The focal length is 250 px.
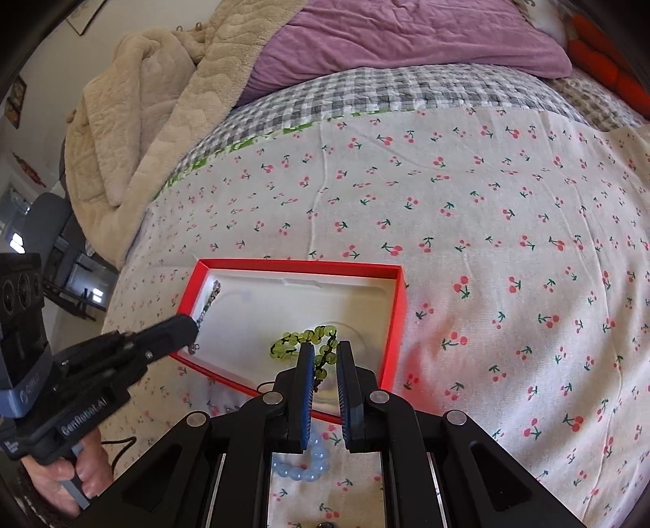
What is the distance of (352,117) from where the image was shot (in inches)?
9.93

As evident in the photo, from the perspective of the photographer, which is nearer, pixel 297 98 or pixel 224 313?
pixel 224 313

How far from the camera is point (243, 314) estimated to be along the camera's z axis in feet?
0.613

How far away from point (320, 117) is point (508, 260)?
0.277 metres

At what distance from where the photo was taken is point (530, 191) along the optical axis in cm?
16.5

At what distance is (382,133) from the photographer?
24.4 cm

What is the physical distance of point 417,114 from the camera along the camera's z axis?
0.749 ft

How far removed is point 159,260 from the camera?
31.4 centimetres

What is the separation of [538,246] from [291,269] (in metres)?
0.206

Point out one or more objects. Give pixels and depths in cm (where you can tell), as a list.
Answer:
- green bead bracelet [302,339]
- beige blanket [154,121]: 48.4 cm
- pale blue bead bracelet [302,466]

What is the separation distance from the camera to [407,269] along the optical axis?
7.49 inches

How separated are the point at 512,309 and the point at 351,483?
17.1 centimetres

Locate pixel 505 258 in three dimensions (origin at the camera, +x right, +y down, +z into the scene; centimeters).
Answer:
(14.3, -2.2, 16.1)

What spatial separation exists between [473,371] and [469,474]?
11.5 cm

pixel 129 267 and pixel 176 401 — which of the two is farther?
pixel 129 267

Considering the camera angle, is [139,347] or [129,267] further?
[129,267]

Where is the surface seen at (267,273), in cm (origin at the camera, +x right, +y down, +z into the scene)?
(-4.5, -0.9, 18.7)

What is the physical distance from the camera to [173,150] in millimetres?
415
